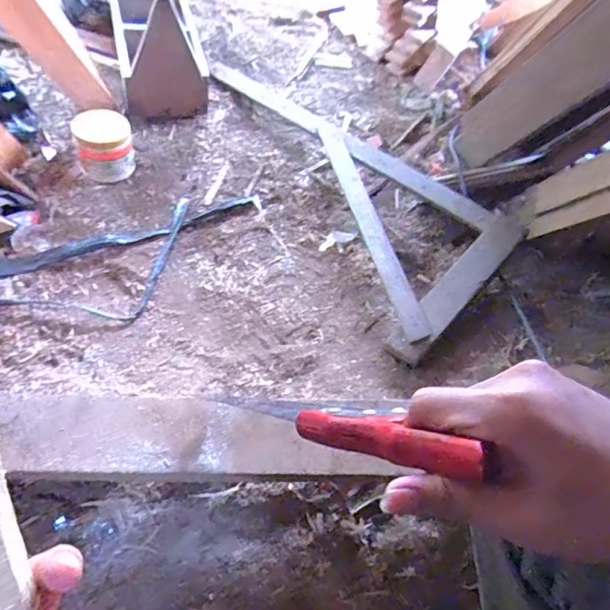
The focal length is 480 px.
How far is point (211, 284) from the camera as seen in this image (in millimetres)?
842

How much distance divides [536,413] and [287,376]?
1.854 ft

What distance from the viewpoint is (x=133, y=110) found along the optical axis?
1022 mm

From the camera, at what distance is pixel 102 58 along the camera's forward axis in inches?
43.17

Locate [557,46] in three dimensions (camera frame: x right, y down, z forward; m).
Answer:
(0.450, -0.460, 0.860)

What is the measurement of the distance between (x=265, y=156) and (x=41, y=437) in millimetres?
699

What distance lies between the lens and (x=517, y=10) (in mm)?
1202

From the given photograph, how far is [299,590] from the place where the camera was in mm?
577

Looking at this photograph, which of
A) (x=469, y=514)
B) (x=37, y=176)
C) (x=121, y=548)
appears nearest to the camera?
(x=469, y=514)

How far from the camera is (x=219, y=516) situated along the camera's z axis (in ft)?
1.974

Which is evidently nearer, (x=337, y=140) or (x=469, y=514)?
(x=469, y=514)

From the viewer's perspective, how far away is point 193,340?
77.5 centimetres

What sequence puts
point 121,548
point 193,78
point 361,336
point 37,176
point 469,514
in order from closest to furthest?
1. point 469,514
2. point 121,548
3. point 361,336
4. point 37,176
5. point 193,78

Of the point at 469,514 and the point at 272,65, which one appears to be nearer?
the point at 469,514

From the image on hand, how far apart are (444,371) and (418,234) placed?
306 millimetres

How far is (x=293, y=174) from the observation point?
1004 millimetres

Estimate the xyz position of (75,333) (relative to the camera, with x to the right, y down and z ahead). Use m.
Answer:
(-0.353, 0.043, 0.742)

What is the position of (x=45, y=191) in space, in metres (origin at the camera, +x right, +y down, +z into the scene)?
(-0.473, -0.207, 0.881)

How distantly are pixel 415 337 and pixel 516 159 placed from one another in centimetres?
52.3

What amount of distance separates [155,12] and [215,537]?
0.892 metres

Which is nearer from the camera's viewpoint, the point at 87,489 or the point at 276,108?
the point at 87,489

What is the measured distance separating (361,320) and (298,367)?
0.488 ft

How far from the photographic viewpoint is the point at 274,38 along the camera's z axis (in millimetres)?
1261
